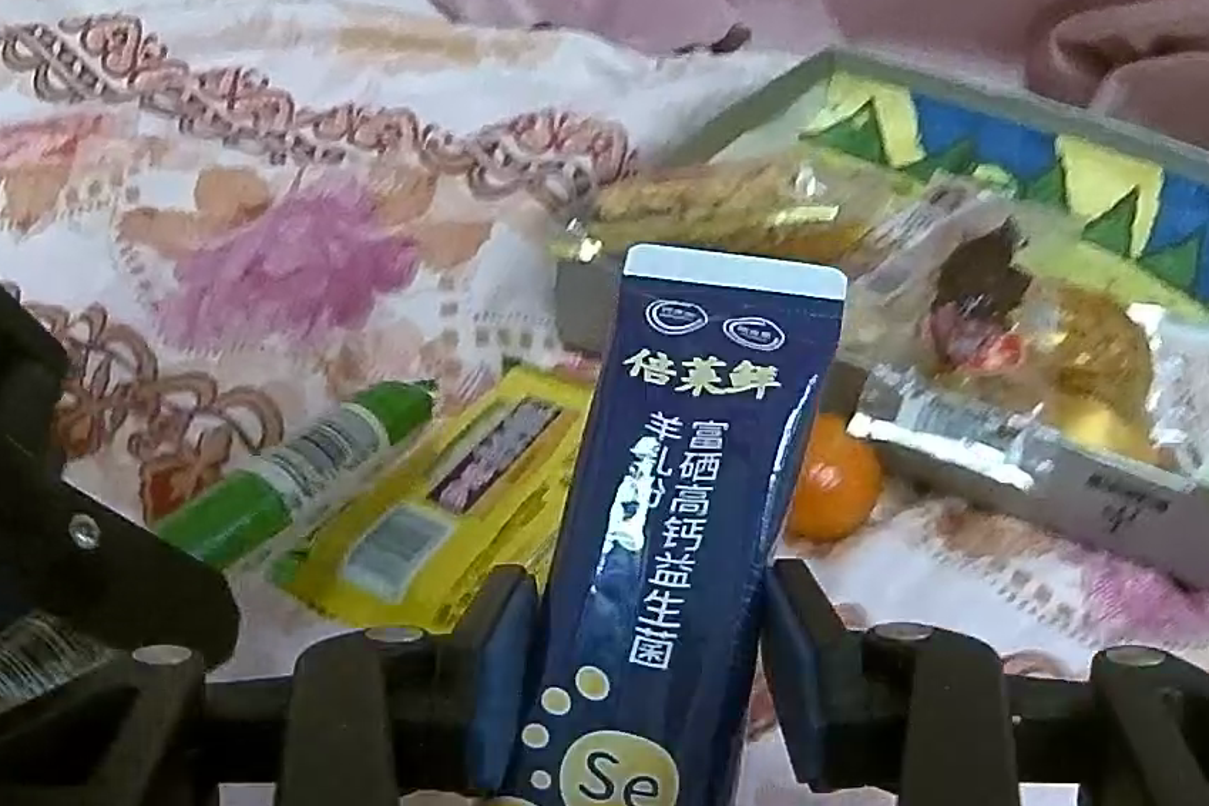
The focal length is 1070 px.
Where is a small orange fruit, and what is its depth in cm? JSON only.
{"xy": [838, 486], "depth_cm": 27.2}
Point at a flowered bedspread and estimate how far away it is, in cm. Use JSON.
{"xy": [268, 191], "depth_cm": 35.4}
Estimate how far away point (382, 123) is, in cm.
42.0
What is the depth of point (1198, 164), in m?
0.449
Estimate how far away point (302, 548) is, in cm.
23.4
